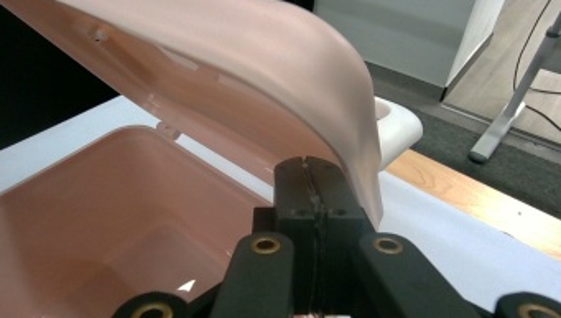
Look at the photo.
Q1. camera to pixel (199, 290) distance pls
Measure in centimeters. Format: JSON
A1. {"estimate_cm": 31.7}

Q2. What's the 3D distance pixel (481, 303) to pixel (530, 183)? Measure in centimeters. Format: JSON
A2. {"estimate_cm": 122.8}

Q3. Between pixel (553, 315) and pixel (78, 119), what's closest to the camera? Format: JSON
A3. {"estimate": "pixel (553, 315)"}

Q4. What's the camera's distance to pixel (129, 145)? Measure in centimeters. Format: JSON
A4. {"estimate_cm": 29.4}

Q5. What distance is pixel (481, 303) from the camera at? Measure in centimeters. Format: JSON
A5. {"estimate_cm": 31.2}

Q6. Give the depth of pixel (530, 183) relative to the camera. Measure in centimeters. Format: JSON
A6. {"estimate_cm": 130.0}

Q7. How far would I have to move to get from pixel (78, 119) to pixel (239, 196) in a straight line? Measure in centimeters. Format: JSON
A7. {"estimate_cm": 37.2}

